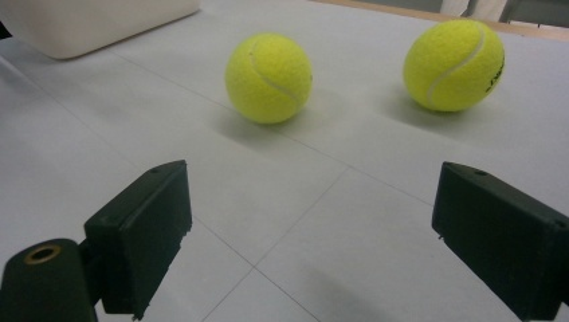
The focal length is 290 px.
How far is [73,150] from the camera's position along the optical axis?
22.9 centimetres

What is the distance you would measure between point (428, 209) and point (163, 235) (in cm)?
14.9

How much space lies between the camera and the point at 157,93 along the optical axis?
0.288 m

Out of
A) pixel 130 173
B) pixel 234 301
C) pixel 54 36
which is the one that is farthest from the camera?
pixel 54 36

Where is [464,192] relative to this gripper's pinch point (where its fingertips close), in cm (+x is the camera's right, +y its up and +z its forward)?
(4.2, -0.2, -3.0)

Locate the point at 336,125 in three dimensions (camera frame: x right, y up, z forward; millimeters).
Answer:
(42, 28, 233)

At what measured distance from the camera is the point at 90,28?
1.140 ft

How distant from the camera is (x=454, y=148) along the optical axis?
0.205 meters

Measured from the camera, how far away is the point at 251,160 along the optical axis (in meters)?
0.209

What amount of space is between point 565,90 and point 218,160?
0.296 metres

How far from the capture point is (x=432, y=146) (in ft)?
0.681

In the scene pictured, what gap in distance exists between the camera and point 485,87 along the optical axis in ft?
0.659

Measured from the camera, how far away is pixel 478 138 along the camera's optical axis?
21.1 cm

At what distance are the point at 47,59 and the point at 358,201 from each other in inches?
16.38

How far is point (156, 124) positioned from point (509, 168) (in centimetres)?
26.5

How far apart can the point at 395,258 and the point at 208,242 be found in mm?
100

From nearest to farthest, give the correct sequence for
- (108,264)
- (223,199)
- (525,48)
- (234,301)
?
(108,264) < (234,301) < (223,199) < (525,48)

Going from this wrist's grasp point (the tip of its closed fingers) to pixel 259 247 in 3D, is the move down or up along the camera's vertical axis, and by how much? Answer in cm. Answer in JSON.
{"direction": "down", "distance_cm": 4.1}

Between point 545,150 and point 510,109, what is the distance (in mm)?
50

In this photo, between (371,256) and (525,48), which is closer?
(371,256)

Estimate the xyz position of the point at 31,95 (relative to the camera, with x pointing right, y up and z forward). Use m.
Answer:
(-0.259, 0.067, 0.298)

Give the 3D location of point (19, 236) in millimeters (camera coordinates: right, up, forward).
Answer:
(-157, -45, 172)

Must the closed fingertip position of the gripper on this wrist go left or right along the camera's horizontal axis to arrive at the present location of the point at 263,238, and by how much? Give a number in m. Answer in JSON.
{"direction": "left", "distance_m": 0.020}

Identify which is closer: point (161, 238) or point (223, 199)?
point (161, 238)

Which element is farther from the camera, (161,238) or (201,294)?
(201,294)

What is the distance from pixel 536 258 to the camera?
0.063 metres

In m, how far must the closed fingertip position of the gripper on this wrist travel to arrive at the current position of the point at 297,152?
0.101
